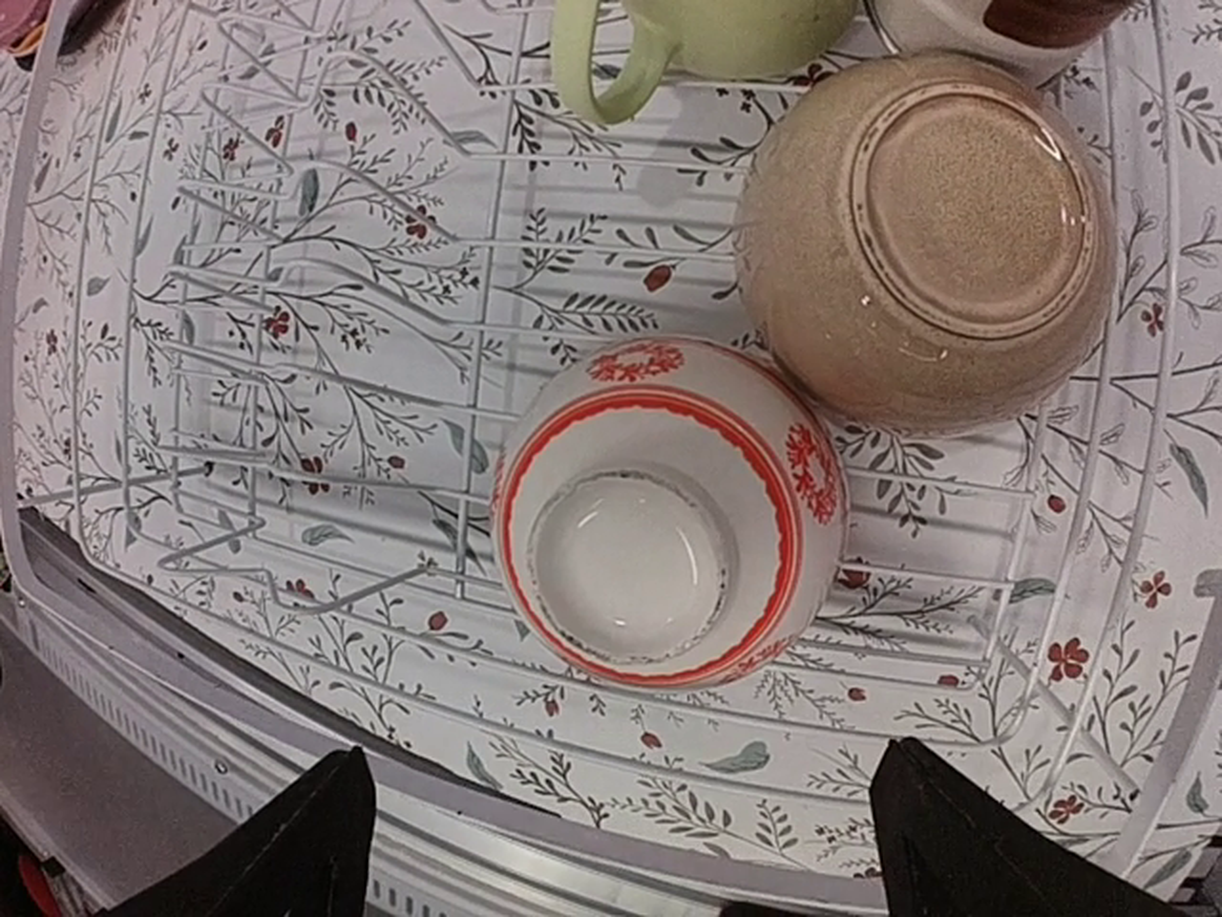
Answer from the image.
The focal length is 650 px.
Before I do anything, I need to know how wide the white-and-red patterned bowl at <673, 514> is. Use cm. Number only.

9.8

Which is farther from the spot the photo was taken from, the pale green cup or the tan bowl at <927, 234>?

pale green cup

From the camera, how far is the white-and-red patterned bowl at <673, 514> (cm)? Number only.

14.5

